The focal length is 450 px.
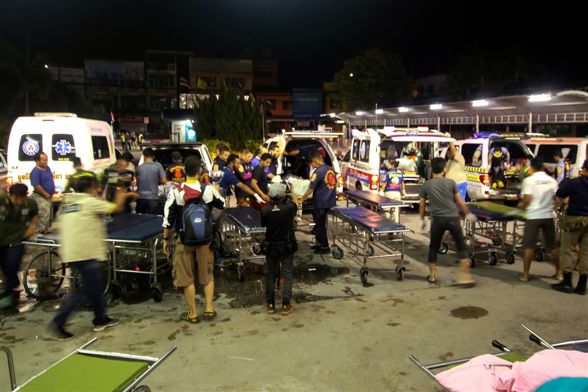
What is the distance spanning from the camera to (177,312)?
5746 mm

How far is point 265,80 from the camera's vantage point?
79.6 meters

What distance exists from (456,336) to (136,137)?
192 ft

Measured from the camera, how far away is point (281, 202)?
5605mm

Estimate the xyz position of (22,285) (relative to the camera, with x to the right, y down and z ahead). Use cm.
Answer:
(-416, 137, 691)

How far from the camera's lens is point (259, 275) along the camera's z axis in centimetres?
732

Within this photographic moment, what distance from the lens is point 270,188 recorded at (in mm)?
5520

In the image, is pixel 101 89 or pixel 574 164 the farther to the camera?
pixel 101 89

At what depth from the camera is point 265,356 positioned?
14.9 feet

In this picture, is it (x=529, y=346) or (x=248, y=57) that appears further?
(x=248, y=57)

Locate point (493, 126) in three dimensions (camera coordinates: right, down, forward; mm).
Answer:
(14444, -5049, 32656)

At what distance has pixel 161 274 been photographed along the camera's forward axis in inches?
287

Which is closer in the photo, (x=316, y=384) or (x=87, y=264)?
(x=316, y=384)

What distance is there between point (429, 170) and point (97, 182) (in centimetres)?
993

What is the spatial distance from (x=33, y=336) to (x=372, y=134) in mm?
8272

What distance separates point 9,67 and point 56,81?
7.13 m

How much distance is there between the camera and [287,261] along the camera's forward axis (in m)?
5.62

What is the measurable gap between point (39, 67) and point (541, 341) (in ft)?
111

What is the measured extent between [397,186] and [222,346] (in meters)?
5.72

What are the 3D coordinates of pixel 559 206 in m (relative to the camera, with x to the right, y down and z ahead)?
(4.63, 0.19, 7.86)

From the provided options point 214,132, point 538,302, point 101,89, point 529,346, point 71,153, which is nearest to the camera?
point 529,346

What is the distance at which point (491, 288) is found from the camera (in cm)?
657

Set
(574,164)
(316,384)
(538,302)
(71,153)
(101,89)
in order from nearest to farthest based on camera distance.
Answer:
(316,384) → (538,302) → (71,153) → (574,164) → (101,89)
